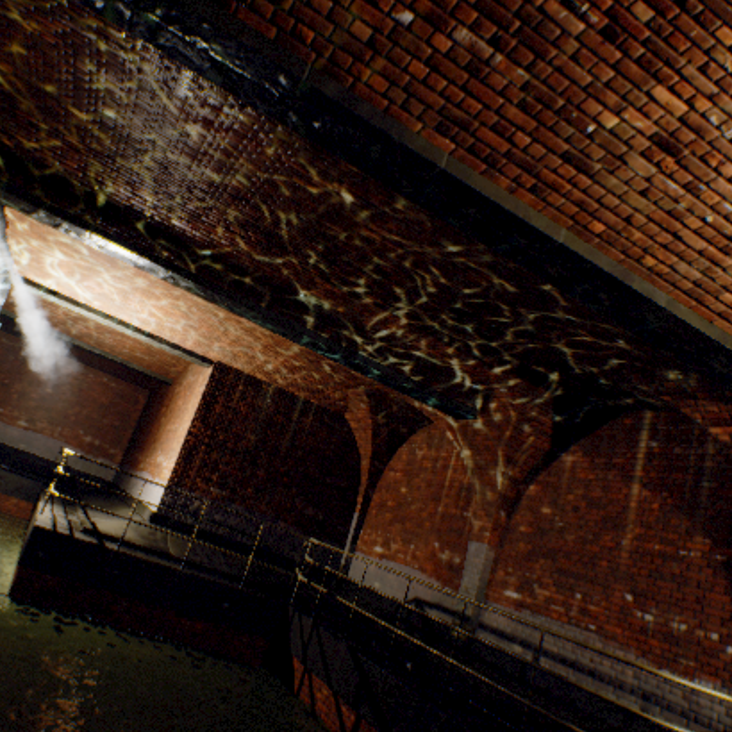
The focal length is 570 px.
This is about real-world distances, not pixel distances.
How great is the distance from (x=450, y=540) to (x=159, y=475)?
6972 mm

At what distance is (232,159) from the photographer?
19.4 ft

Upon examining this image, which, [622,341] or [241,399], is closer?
[622,341]

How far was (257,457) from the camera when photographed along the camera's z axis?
13657mm

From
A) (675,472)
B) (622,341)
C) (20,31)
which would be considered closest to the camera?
(20,31)

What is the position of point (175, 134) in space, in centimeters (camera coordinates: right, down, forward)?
(-203, -244, 576)

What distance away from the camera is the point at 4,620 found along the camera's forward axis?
8802 mm

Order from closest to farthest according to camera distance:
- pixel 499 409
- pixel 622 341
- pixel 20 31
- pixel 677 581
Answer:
pixel 20 31 → pixel 622 341 → pixel 677 581 → pixel 499 409

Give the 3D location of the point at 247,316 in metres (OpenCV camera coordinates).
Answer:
(-2.00, -0.81, 9.21)

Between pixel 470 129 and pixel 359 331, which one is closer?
pixel 470 129

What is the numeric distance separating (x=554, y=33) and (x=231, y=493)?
11.7 meters

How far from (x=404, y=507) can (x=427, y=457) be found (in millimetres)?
1268

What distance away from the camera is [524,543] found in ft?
33.7

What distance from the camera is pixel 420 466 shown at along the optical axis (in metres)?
13.6

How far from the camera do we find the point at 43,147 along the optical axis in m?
6.56

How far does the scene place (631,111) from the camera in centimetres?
407

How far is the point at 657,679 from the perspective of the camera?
304 inches

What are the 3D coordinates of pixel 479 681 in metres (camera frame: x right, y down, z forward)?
(1.61, 4.72, 9.01)

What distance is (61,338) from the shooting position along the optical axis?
16.2 m

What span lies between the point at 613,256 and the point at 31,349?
20.7 meters

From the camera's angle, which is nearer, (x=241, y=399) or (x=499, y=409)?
(x=499, y=409)

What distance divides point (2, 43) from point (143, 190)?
2206 millimetres

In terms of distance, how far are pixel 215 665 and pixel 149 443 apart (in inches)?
323
